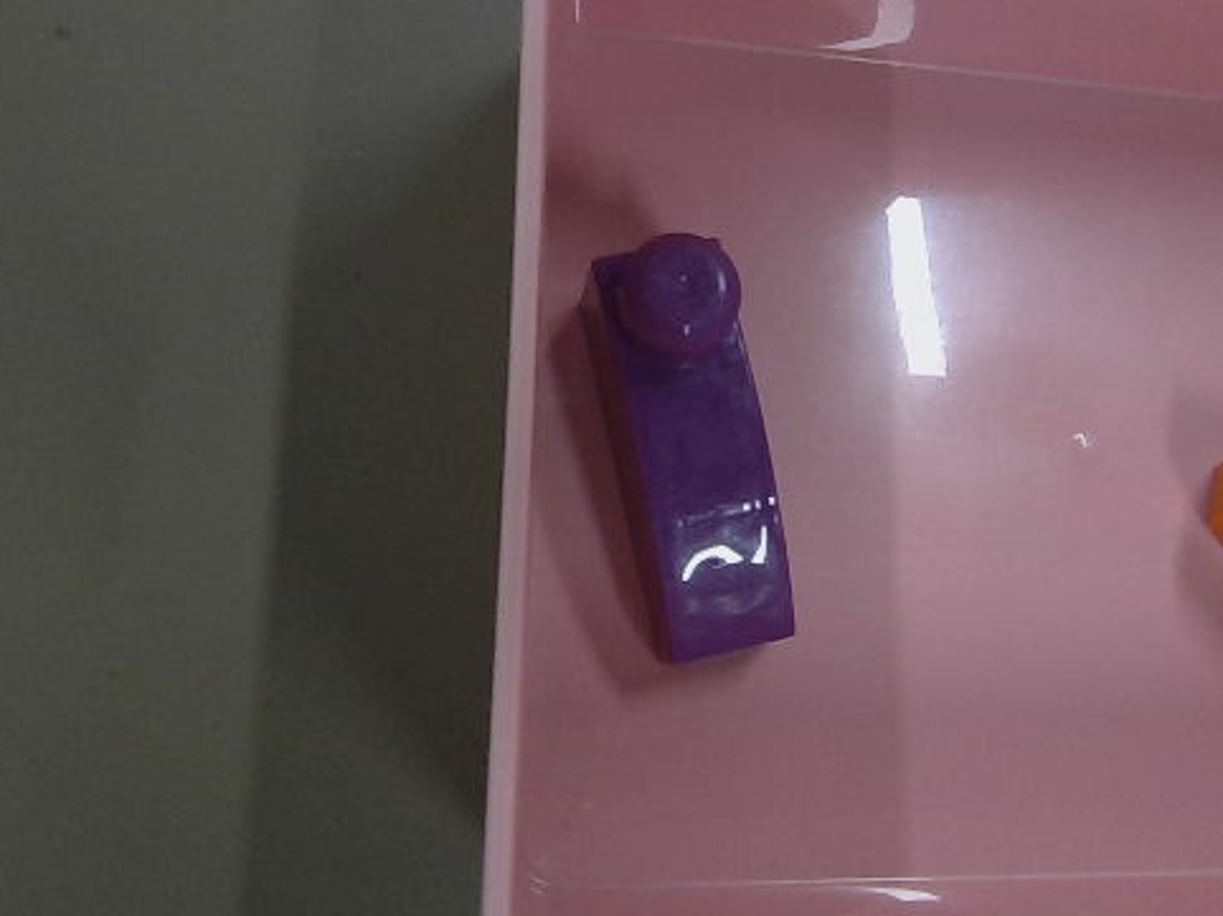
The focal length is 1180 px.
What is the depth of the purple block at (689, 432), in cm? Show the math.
True span ≈ 9.7 cm
Endpoints: (651, 243), (733, 651)
Span in pixels = √((733 - 651)² + (651 - 243)²) = 416 px
Depth = focal length · true span / span in pixels = 1180 · 9.7 / 416 = 27.5 cm
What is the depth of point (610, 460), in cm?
30.2
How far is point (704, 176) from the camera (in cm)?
32.2
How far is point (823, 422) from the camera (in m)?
0.314
